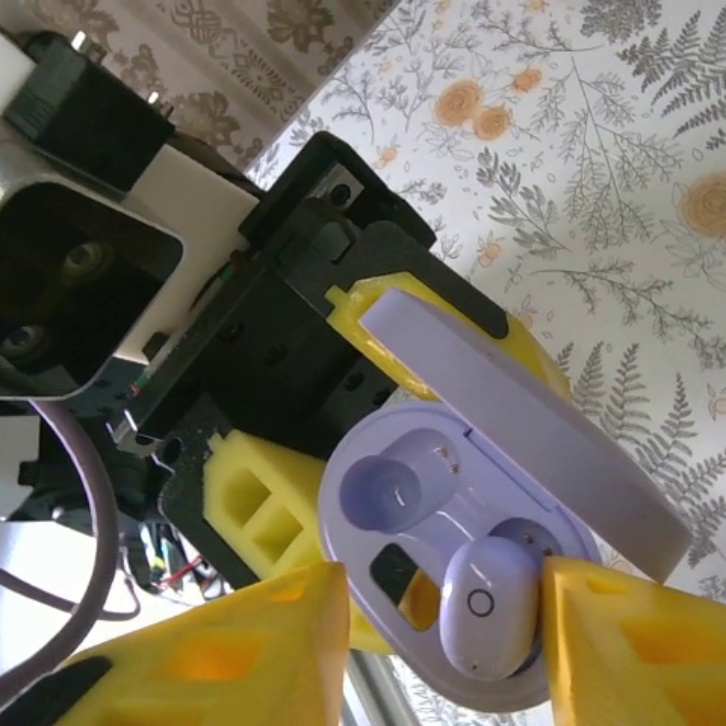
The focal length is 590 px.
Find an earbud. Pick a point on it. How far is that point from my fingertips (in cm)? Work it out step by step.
Where the fingertips would meet: at (445, 587), depth ≈ 9.3 cm
Earbud: at (492, 578), depth ≈ 9.0 cm
Ahead = object depth − fingertip depth = 9.0 − 9.3 = -0.3 cm
Right of the fingertips ≈ 0.7 cm
Down from the fingertips ≈ -0.3 cm
Total distance = √(ahead² + right² + down²) = √((-0.3)² + 0.7² + (-0.3)²) = 0.8 cm
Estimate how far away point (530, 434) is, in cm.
7.2
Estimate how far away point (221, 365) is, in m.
0.14
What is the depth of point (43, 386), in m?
0.11
